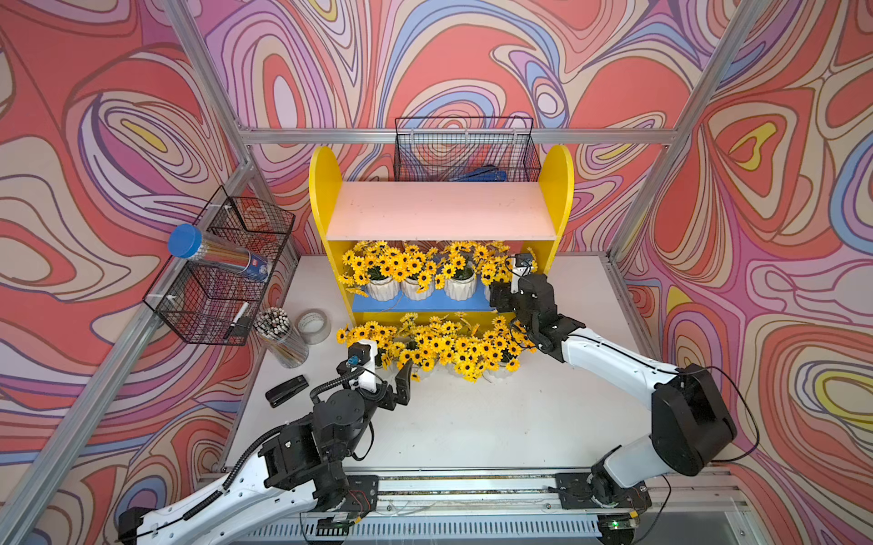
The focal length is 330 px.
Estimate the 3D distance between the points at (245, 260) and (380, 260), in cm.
29.9
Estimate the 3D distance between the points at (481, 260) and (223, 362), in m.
0.717
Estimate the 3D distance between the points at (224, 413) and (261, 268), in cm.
39.6
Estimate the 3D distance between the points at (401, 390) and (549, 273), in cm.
43.0
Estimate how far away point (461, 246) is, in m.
0.816
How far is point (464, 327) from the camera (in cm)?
88.5
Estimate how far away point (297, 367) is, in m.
0.948
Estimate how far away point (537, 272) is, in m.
0.809
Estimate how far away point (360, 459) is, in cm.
57.1
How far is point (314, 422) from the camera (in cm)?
52.0
